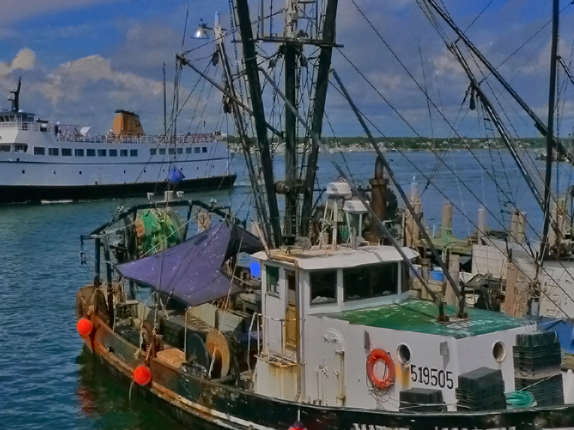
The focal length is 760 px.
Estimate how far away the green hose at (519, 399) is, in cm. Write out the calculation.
Opposite edges: (506, 400), (533, 397)
Physical span ≈ 39.7 cm
Span in pixels = √((533 - 506)² + (400 - 397)²) = 27 px
Distance from the camera = focal length · physical span / span in pixels = 760 · 39.7 / 27 = 1117.5 cm
